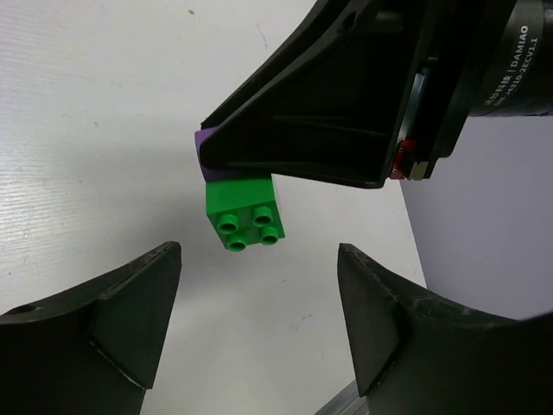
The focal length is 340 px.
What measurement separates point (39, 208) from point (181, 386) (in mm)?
188

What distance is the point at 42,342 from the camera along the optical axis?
0.199ft

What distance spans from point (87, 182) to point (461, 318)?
0.938ft

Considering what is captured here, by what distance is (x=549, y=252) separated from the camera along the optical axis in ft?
1.76

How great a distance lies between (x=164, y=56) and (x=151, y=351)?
1.055ft

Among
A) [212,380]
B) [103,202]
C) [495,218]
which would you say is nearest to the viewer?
[103,202]

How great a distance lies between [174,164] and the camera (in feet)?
1.09

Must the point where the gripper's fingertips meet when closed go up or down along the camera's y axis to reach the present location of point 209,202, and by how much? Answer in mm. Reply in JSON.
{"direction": "up", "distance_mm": 20}

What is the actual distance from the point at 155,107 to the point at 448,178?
1.761ft

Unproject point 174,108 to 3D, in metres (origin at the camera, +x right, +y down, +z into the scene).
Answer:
(-0.098, -0.104, 0.345)

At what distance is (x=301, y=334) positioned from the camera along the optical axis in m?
0.40

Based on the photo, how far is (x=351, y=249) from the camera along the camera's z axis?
0.13 metres

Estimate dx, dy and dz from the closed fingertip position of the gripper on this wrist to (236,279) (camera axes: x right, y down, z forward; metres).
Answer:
(-0.030, 0.055, 0.206)

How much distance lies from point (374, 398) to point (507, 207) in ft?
1.99

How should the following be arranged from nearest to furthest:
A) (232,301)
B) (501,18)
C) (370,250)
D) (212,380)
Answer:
(501,18) → (212,380) → (232,301) → (370,250)

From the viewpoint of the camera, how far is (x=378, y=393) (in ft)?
0.30

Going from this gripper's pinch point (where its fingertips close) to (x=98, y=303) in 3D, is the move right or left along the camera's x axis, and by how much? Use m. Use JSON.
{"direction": "left", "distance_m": 0.036}

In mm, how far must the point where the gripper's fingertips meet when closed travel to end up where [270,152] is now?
43

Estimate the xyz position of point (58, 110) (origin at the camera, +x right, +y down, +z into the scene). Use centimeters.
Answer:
(-17.2, -8.2, 27.2)

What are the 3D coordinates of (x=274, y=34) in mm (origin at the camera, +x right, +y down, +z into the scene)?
(6, -250, 478)

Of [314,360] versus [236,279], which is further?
[314,360]

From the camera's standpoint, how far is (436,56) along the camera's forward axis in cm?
12.2

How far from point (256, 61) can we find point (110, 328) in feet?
1.38

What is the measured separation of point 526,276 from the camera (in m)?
0.56

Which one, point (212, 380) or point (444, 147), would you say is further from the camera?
point (212, 380)

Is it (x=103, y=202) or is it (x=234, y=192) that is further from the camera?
(x=103, y=202)

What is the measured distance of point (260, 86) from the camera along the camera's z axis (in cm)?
15.3
